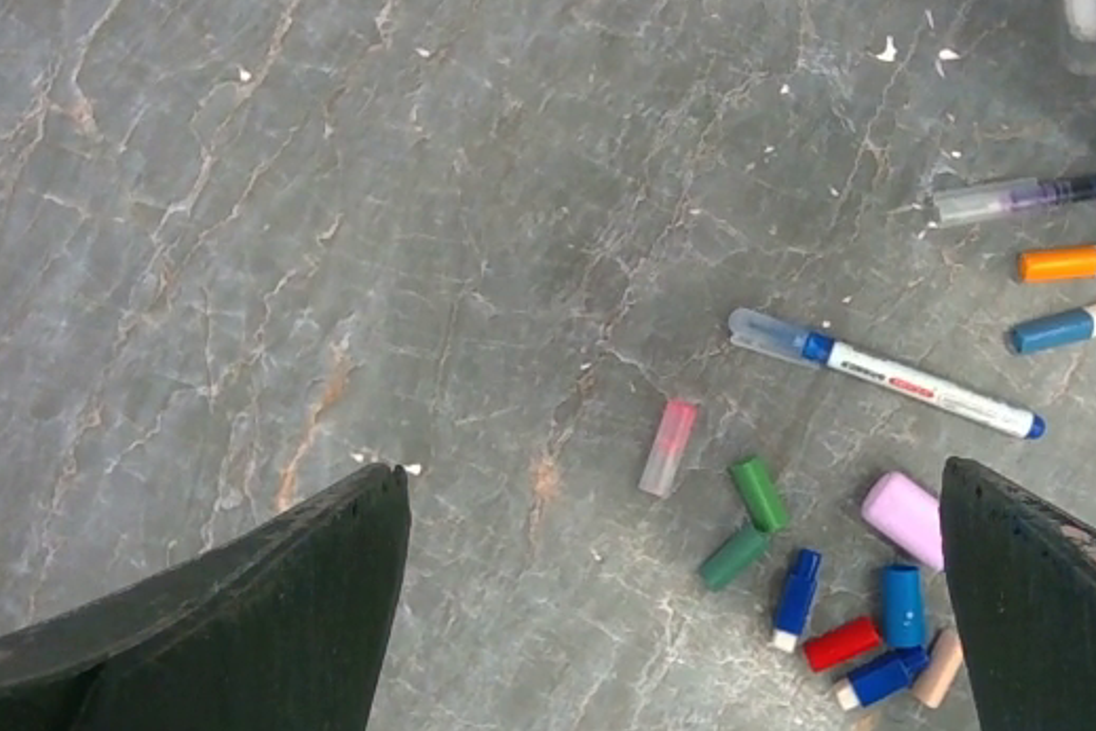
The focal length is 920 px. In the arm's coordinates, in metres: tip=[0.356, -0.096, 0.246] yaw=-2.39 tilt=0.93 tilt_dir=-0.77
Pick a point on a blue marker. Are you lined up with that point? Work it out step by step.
Blue marker: at (801, 579)
Where the gripper would land if lowered vertically: (716, 437)
Gap right in the image ~ 0.034 m
Gap up in the image ~ -0.057 m
Image right, in the arm's axes = (cos(yaw), sin(yaw)) = (cos(-2.39), sin(-2.39)) = (-0.731, -0.683)
Image up, in the arm's axes = (-sin(yaw), cos(yaw)) = (0.683, -0.731)
Move = gap right * image right + gap up * image up = 0.034 * (-0.731, -0.683) + (-0.057) * (0.683, -0.731) = (-0.064, 0.018) m
Goal = tip + move = (0.356, -0.096) + (-0.064, 0.018) = (0.292, -0.078) m
Length of the move = sqrt((-0.064)**2 + 0.018**2) = 0.066 m
Lined up (within 0.02 m)? 0.066 >= 0.02, so no
